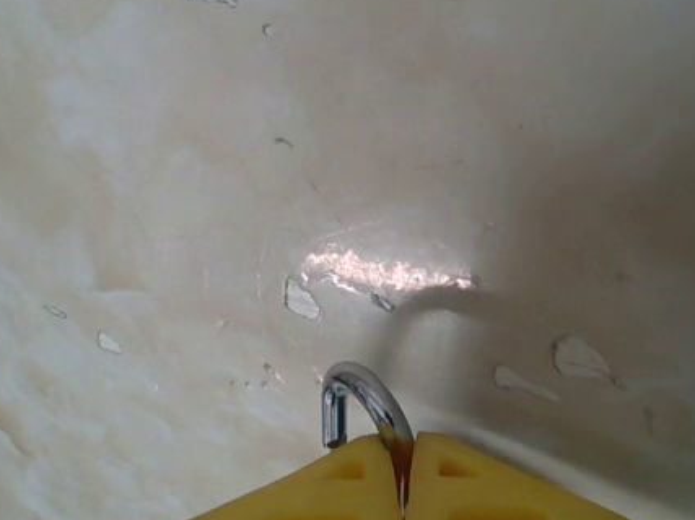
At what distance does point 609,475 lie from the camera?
9.4 centimetres

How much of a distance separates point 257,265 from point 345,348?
0.84 inches

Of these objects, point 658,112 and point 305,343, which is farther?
point 305,343

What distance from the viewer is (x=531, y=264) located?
0.293 ft

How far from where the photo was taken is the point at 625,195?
0.079 metres

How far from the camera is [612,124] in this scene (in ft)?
0.254

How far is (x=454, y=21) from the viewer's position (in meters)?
0.083

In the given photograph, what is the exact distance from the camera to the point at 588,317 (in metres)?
0.088

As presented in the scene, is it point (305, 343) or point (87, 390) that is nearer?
point (305, 343)

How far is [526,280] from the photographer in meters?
0.090

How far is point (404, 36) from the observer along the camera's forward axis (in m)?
0.087

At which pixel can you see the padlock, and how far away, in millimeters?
(363, 395), 101 millimeters

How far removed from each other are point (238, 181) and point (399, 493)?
0.191ft

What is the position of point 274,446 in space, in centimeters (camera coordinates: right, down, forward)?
(-1.4, 3.7, 12.9)

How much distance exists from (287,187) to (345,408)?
0.041 m

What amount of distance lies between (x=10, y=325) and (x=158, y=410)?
48 mm

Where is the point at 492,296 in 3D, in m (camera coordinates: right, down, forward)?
(0.021, 0.005, 0.094)

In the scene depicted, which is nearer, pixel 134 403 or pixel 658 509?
pixel 658 509
